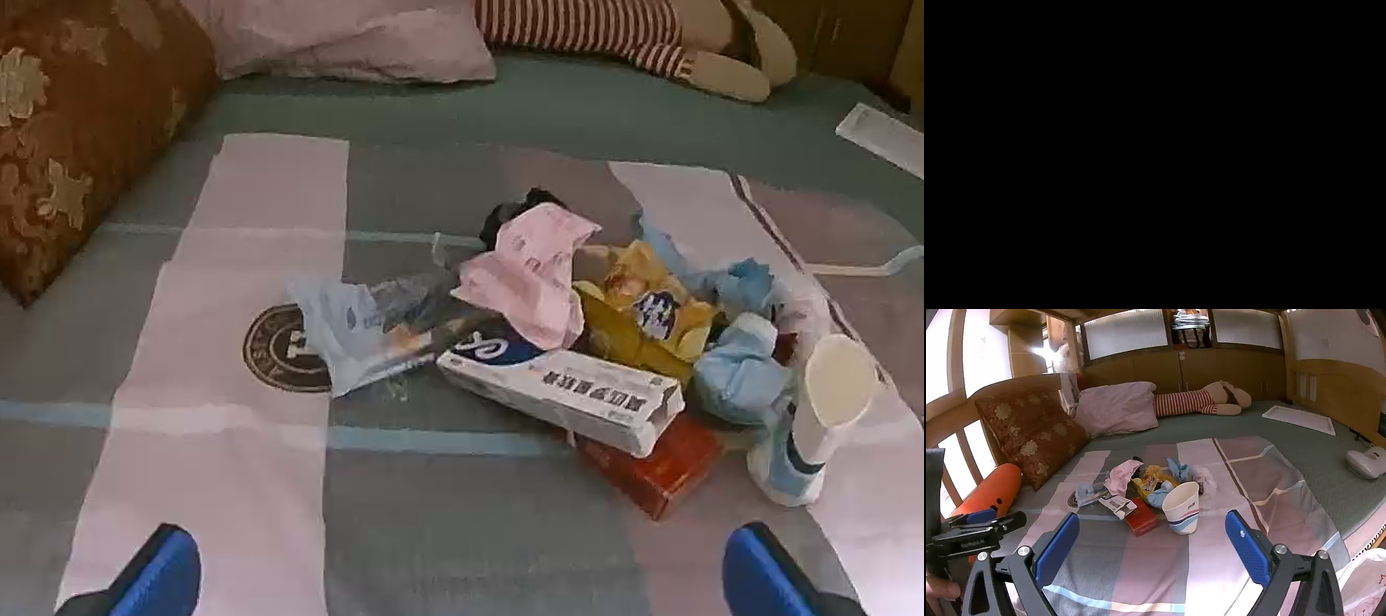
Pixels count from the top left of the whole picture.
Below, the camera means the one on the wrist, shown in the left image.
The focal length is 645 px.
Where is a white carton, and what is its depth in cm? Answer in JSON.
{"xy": [561, 396], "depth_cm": 31.6}
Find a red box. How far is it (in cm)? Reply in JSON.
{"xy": [655, 469], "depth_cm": 32.0}
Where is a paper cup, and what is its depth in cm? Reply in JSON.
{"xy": [817, 415], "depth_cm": 28.5}
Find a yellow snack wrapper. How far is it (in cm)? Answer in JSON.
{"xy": [643, 305], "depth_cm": 40.4}
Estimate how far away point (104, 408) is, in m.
0.327
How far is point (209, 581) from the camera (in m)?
0.262
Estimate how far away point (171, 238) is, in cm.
46.0
